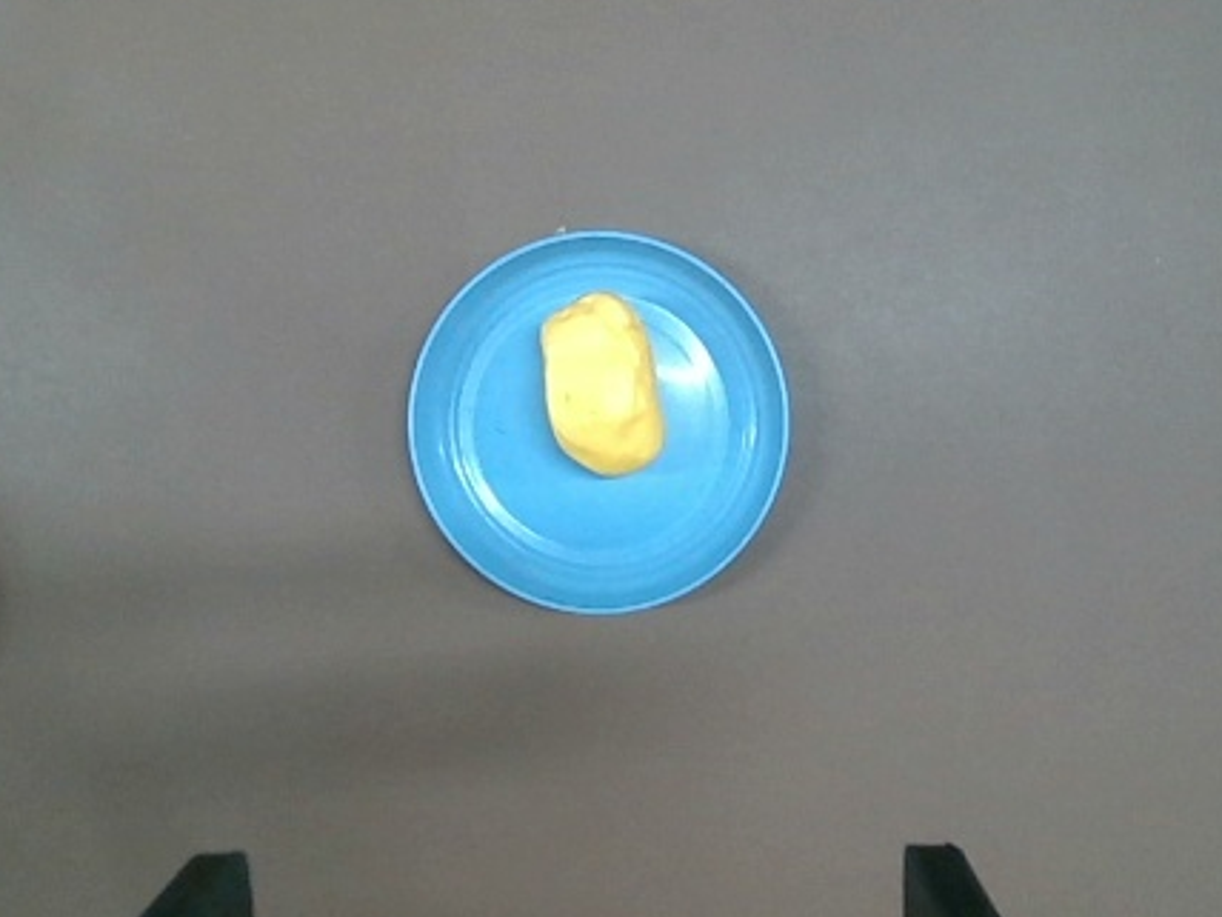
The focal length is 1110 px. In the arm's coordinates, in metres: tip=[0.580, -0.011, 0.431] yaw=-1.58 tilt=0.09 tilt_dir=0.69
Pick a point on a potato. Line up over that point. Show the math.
Potato: at (606, 384)
Spot straight below the gripper: (673, 541)
Offset right in the image ≈ -0.032 m
Offset up in the image ≈ 0.083 m
Image right, in the arm's axes = (cos(yaw), sin(yaw)) = (cos(-1.58), sin(-1.58)) = (-0.009, -1.000)
Image up, in the arm's axes = (-sin(yaw), cos(yaw)) = (1.000, -0.009)
Move = offset right · image right + offset up · image up = -0.032 · (-0.009, -1.000) + 0.083 · (1.000, -0.009) = (0.083, 0.031) m
Target = tip + move = (0.580, -0.011) + (0.083, 0.031) = (0.663, 0.020) m
Length of the move = √(0.083² + 0.031²) = 0.089 m
Already lined up (within 0.02 m)? 0.089 ≥ 0.02, so no
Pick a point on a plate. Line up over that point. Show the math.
Plate: at (689, 524)
Spot straight below the gripper: (673, 541)
Offset right in the image ≈ 0.008 m
Offset up in the image ≈ 0.009 m
Image right, in the arm's axes = (cos(yaw), sin(yaw)) = (cos(-1.58), sin(-1.58)) = (-0.009, -1.000)
Image up, in the arm's axes = (-sin(yaw), cos(yaw)) = (1.000, -0.009)
Move = offset right · image right + offset up · image up = 0.008 · (-0.009, -1.000) + 0.009 · (1.000, -0.009) = (0.009, -0.008) m
Target = tip + move = (0.580, -0.011) + (0.009, -0.008) = (0.589, -0.019) m
Length of the move = √(0.009² + (-0.008)²) = 0.012 m
Already lined up (within 0.02 m)? 0.012 < 0.02, so yes
